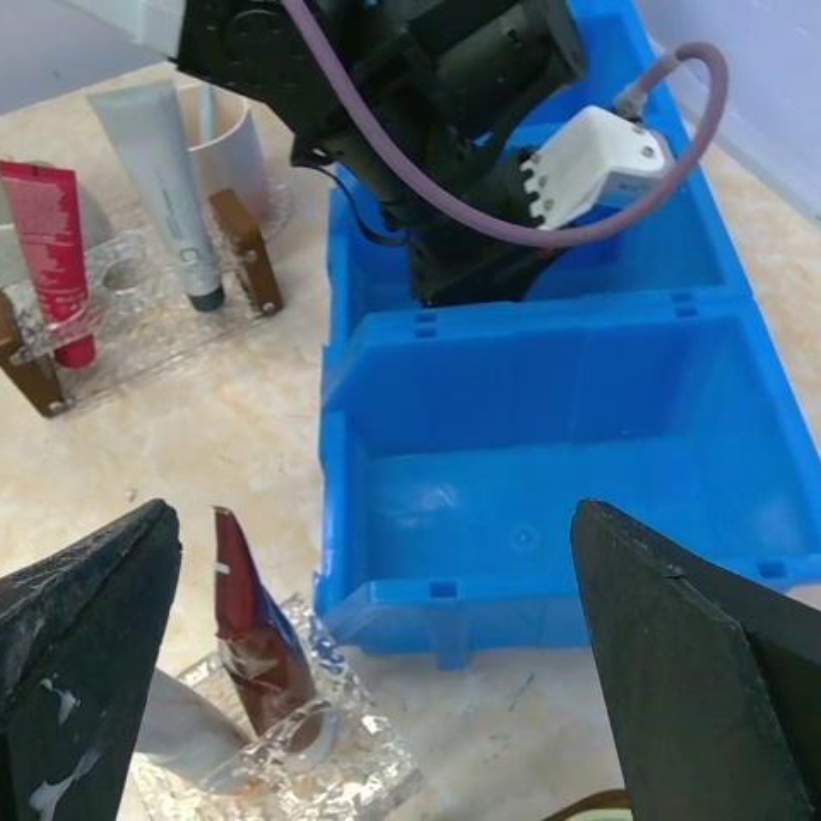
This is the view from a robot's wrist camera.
The red tube at <38, 187> is located 15 inches from the end effector's fingertips.
